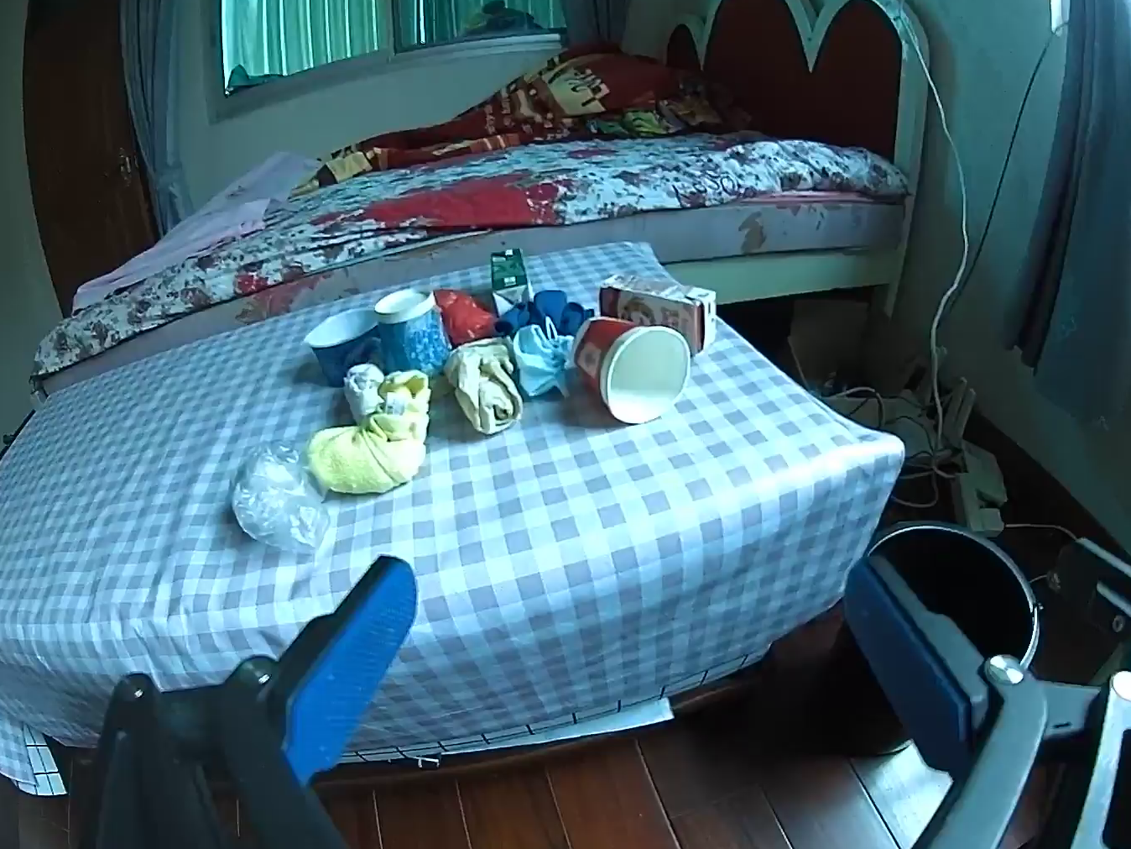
Looking at this photo, what's the depth of the red paper cup at column 633, row 366?
Answer:
It's about 0.362 m away.
Am I right that the red paper cup at column 633, row 366 is wider than 0.06 m? Reply YES or NO.
Answer:
YES
What distance separates the round black plastic bin at column 956, row 570 from the camera?
Answer:
About 0.527 m from the camera.
